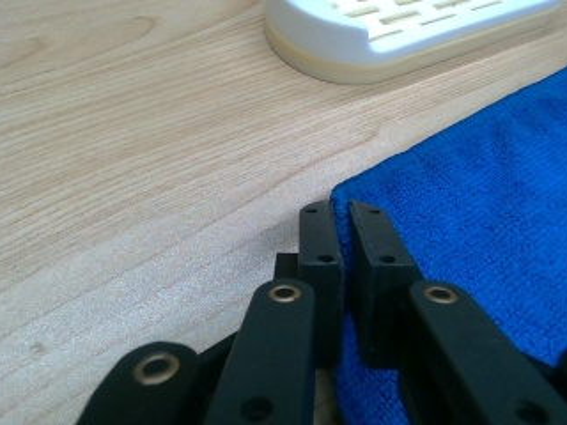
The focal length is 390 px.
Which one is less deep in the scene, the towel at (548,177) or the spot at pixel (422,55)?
the towel at (548,177)
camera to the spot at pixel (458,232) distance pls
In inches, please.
~4.0in
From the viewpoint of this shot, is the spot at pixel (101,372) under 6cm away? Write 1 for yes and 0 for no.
0
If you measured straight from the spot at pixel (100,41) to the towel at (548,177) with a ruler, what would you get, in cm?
~17.9cm
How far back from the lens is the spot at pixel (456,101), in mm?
~157mm
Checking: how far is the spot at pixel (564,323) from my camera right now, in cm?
~8.9cm
